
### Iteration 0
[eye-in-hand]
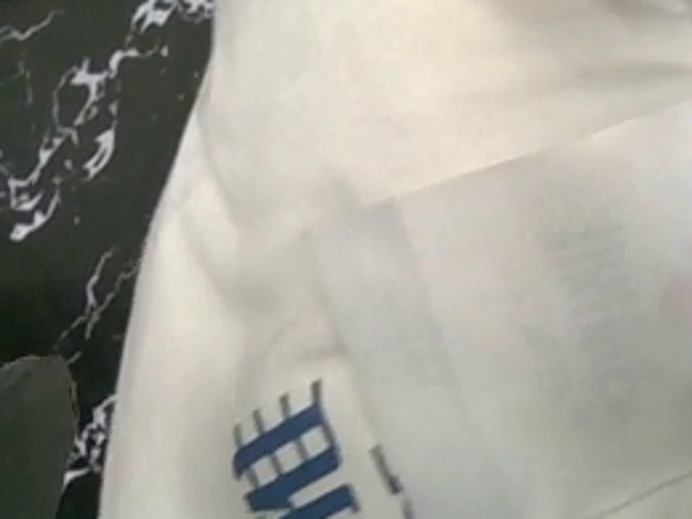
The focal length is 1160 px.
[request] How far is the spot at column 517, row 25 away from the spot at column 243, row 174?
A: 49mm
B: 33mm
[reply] A
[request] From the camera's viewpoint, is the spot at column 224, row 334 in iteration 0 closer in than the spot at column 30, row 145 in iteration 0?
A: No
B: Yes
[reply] B
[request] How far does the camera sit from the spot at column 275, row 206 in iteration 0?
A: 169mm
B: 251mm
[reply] A

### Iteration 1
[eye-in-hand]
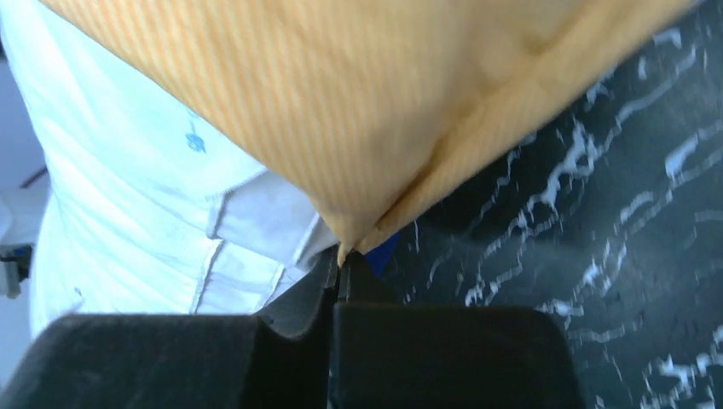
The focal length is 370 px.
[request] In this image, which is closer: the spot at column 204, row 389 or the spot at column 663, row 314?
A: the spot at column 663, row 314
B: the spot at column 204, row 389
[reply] B
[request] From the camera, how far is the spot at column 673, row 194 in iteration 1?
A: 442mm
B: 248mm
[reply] B

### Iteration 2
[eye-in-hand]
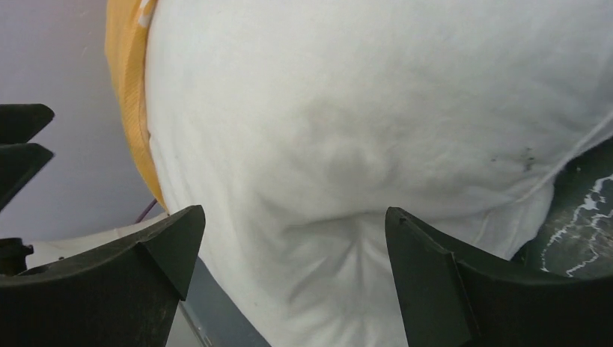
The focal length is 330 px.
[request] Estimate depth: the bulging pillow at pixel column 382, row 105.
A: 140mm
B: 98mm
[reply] A
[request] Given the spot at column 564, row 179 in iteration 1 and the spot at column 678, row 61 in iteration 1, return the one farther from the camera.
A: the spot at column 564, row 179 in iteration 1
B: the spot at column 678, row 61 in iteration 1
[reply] A
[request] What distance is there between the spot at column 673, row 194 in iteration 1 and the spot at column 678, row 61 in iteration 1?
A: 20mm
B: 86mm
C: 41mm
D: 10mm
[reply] B

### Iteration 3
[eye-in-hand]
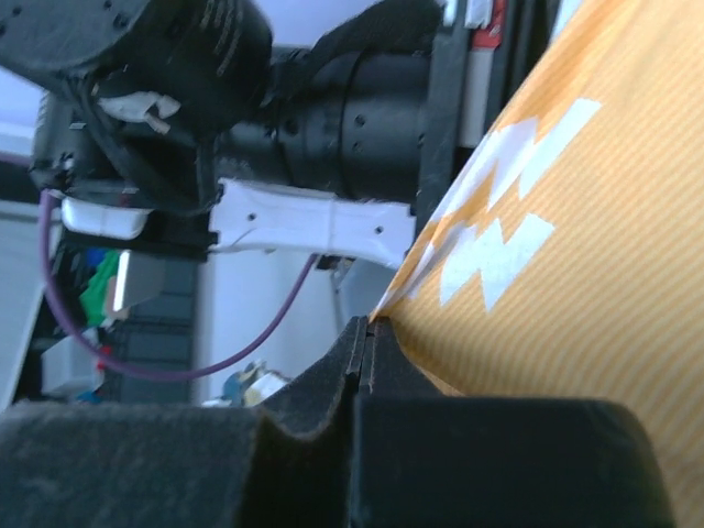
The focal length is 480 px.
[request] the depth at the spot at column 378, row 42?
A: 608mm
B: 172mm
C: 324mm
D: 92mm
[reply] B

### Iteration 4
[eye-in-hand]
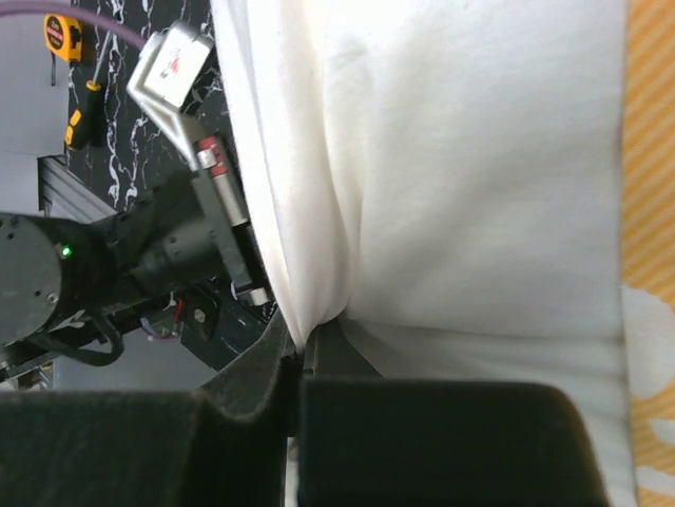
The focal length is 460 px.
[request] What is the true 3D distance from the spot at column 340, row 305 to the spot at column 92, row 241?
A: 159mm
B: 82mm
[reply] A
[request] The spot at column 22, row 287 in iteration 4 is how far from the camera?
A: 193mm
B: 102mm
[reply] A
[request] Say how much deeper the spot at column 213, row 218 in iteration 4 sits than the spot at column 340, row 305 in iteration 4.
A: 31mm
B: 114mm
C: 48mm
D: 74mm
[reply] B
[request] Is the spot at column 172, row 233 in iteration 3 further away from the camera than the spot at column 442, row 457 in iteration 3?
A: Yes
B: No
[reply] A
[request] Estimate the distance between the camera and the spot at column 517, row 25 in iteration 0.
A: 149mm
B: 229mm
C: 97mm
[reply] A
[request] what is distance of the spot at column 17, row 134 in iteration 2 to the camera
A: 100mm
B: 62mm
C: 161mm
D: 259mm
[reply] D
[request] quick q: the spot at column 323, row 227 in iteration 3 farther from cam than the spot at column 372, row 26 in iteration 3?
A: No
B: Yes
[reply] B
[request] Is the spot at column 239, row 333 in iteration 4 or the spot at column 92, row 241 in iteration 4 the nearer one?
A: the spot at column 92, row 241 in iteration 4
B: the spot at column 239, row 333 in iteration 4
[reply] A
